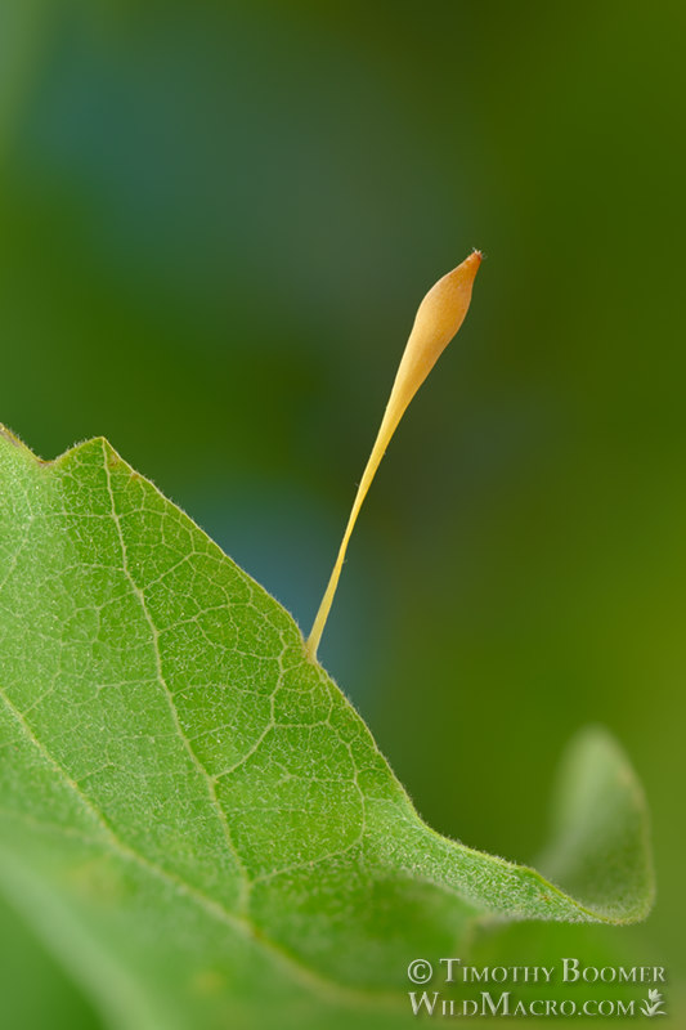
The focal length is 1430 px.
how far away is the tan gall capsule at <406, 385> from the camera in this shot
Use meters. 0.039 m
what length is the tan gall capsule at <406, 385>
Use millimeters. 12 mm
